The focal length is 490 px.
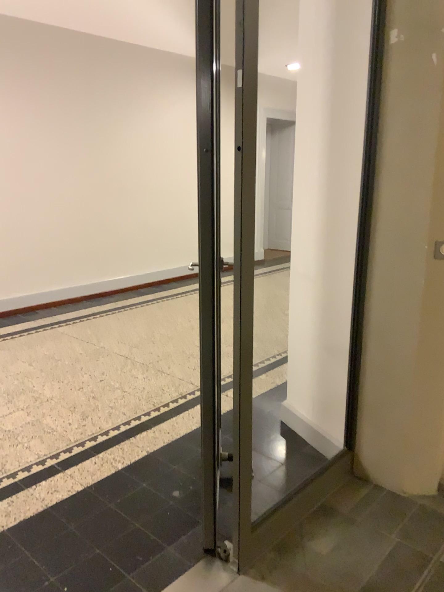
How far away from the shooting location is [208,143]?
1.61 m

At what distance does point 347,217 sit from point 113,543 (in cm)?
176

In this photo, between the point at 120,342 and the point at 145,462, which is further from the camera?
the point at 120,342

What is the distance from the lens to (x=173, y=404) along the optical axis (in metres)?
3.22

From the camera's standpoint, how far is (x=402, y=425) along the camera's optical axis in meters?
2.30

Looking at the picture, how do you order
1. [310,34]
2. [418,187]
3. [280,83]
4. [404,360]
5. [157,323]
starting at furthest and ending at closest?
[157,323] → [280,83] → [310,34] → [404,360] → [418,187]

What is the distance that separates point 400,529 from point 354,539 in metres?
0.22

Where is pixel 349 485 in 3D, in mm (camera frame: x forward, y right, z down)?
(2400, 626, 958)

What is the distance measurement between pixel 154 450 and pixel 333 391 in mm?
1014

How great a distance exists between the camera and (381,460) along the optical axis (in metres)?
2.40

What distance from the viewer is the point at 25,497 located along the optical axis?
2291 mm

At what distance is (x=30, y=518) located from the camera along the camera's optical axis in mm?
2152

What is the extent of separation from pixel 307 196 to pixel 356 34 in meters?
0.80

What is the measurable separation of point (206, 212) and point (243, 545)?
1.32 metres

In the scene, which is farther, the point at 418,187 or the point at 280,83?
the point at 280,83

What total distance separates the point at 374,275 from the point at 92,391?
6.96 ft

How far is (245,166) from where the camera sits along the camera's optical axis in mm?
1728

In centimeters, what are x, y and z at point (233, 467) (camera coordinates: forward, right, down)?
(187, 5, 67)

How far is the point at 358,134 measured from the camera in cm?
219

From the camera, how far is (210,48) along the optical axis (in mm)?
1549

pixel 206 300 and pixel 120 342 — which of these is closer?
pixel 206 300

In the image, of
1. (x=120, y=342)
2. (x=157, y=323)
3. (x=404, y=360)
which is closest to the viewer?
(x=404, y=360)

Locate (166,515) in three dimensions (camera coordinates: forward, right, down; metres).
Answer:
(2.18, -0.24, 1.00)
